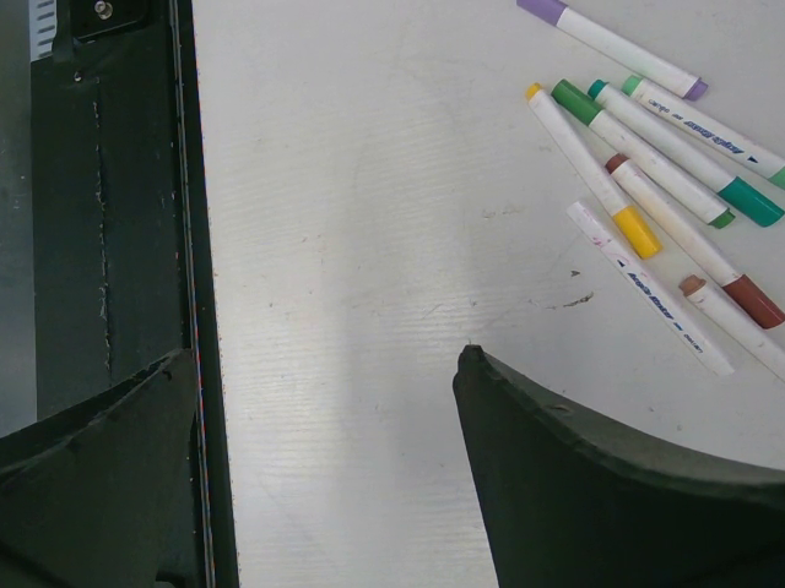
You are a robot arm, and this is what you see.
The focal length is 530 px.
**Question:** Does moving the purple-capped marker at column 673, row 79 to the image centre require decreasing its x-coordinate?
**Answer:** Yes

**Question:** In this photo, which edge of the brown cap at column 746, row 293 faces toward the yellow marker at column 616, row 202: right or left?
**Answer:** Left

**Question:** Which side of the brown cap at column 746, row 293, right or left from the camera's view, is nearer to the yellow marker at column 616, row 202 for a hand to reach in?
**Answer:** Left

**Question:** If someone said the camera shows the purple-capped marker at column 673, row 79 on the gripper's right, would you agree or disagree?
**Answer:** Agree

